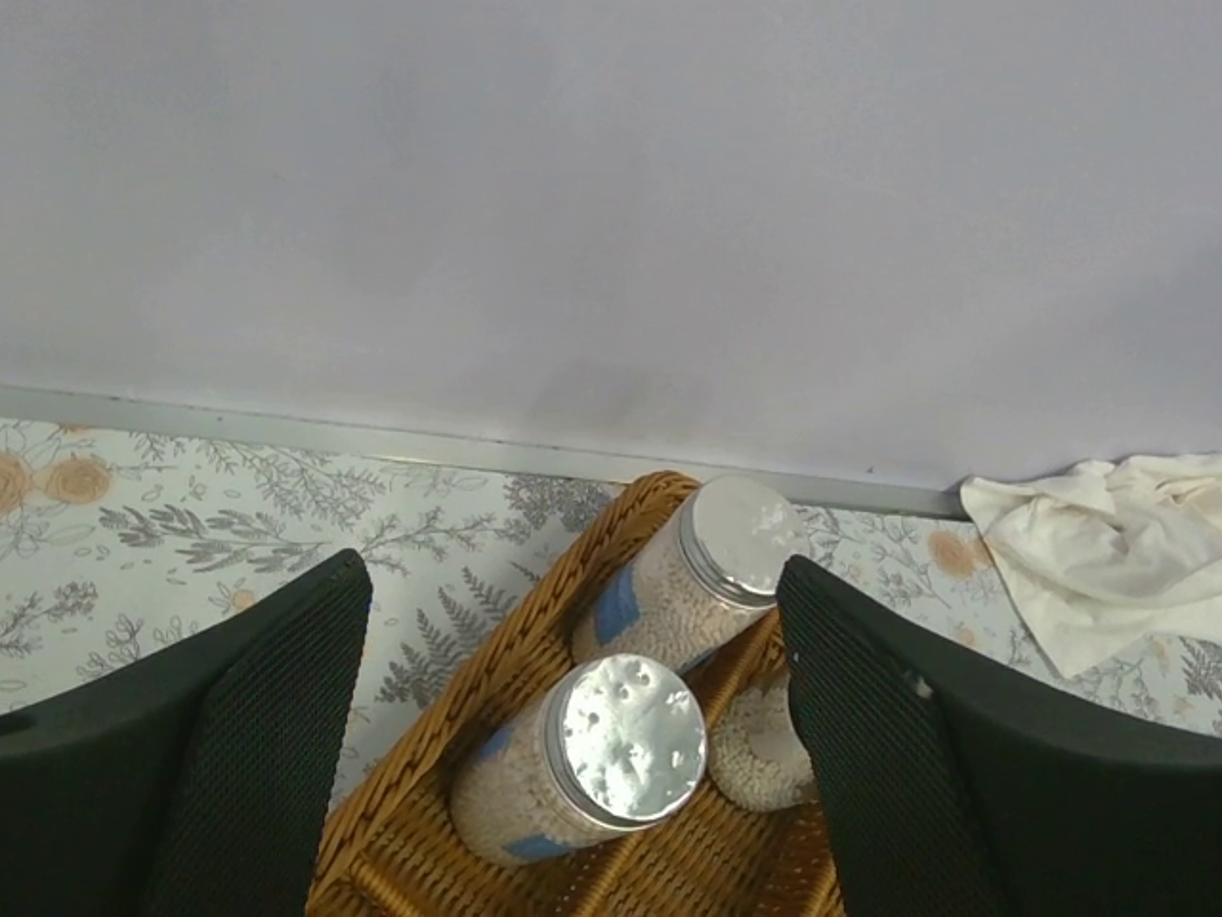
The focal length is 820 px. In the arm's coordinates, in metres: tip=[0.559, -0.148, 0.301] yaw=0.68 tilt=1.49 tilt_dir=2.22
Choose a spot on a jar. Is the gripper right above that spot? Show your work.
Jar: pixel (581, 774)
Spot straight below the gripper: (371, 826)
Error right in the image ≈ 0.051 m
Error up in the image ≈ 0.001 m
Image right, in the arm's axes = (cos(yaw), sin(yaw)) = (cos(0.68), sin(0.68)) = (0.778, 0.629)
Image up, in the arm's axes = (-sin(yaw), cos(yaw)) = (-0.629, 0.778)
Move = error right × image right + error up × image up = 0.051 × (0.778, 0.629) + 0.001 × (-0.629, 0.778) = (0.039, 0.033) m
Target = tip + move = (0.559, -0.148) + (0.039, 0.033) = (0.598, -0.115) m
Distance to move = √(0.039² + 0.033²) = 0.051 m
Lined up (within 0.02 m)? 0.051 ≥ 0.02, so no
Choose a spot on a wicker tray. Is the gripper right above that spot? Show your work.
Wicker tray: pixel (728, 860)
Spot straight below the gripper: (371, 826)
Error right in the image ≈ 0.191 m
Error up in the image ≈ 0.007 m (as if seen from straight overhead; perspective puts the point's pixel below the landing spot)
Image right, in the arm's axes = (cos(yaw), sin(yaw)) = (cos(0.68), sin(0.68)) = (0.778, 0.629)
Image up, in the arm's axes = (-sin(yaw), cos(yaw)) = (-0.629, 0.778)
Move = error right × image right + error up × image up = 0.191 × (0.778, 0.629) + 0.007 × (-0.629, 0.778) = (0.144, 0.126) m
Target = tip + move = (0.559, -0.148) + (0.144, 0.126) = (0.703, -0.022) m
Distance to move = √(0.144² + 0.126²) = 0.191 m
Lined up (within 0.02 m)? 0.191 ≥ 0.02, so no
